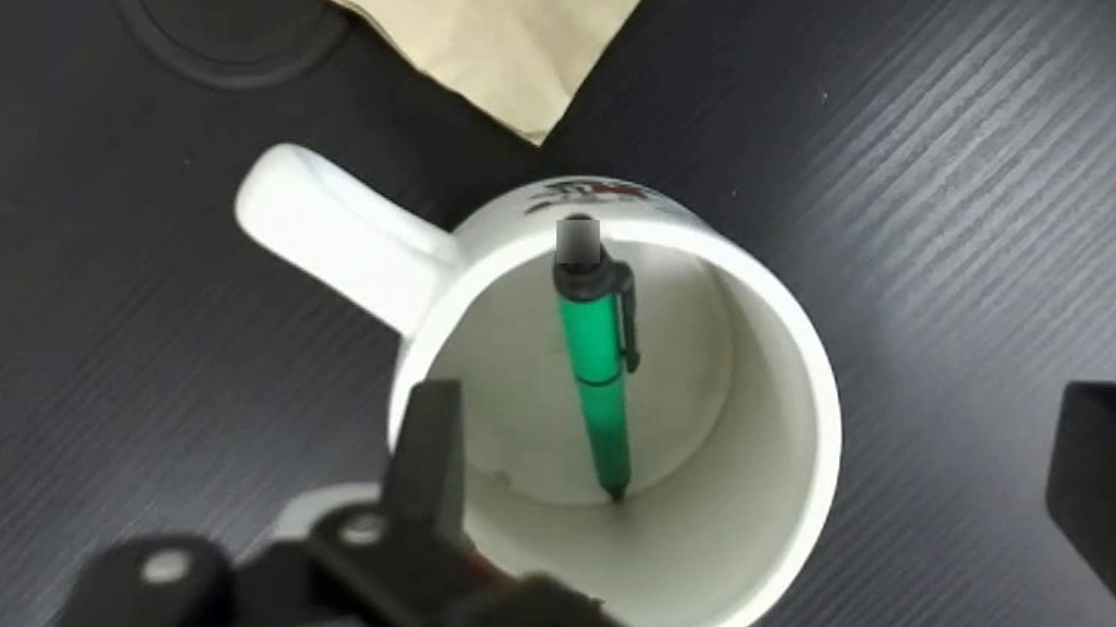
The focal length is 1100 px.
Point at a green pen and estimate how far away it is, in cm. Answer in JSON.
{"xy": [590, 277], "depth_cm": 19.9}
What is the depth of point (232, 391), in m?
0.31
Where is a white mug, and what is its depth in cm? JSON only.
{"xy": [682, 554], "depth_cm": 25.6}
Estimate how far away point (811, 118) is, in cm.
30.9
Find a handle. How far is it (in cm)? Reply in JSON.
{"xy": [310, 210], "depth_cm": 21.6}
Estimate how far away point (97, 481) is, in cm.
31.1
